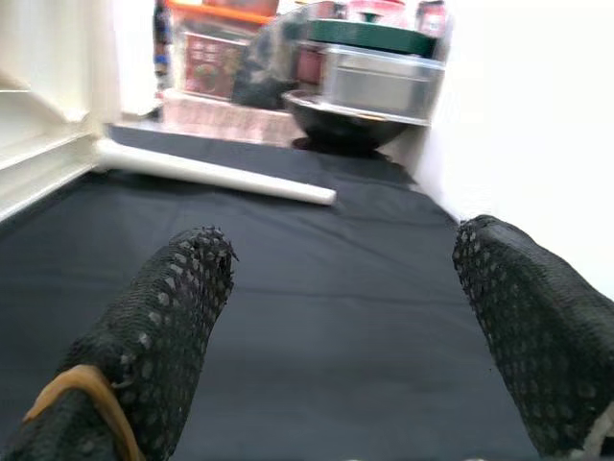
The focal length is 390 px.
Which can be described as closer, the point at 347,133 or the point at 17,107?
the point at 17,107

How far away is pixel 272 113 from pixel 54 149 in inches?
31.83

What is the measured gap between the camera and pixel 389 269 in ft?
1.561

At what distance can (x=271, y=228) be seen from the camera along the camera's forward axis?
1.723 ft

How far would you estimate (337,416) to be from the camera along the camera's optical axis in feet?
0.898

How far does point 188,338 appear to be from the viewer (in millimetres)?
73

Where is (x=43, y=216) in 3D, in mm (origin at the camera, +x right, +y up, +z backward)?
(-306, 11, -448)

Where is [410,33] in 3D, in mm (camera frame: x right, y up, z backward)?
(229, 431, -867)

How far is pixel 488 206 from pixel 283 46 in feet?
2.748

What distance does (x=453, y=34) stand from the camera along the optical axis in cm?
82.6

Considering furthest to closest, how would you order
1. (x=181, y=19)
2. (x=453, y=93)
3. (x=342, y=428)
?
1. (x=181, y=19)
2. (x=453, y=93)
3. (x=342, y=428)

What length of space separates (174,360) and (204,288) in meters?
0.018

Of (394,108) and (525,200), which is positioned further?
(394,108)

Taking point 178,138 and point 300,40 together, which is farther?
point 300,40

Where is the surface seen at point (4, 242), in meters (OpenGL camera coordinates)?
(-0.308, -0.017, -0.392)

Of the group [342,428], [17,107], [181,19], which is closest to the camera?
[342,428]

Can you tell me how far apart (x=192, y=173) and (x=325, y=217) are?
214mm

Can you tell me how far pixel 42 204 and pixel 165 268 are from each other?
500mm

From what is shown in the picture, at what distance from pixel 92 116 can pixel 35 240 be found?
0.218m

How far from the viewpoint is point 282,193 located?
60.3 cm

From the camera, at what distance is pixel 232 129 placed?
1.224 m

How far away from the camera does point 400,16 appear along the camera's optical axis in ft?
3.823

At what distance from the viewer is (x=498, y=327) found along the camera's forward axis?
8.1 centimetres
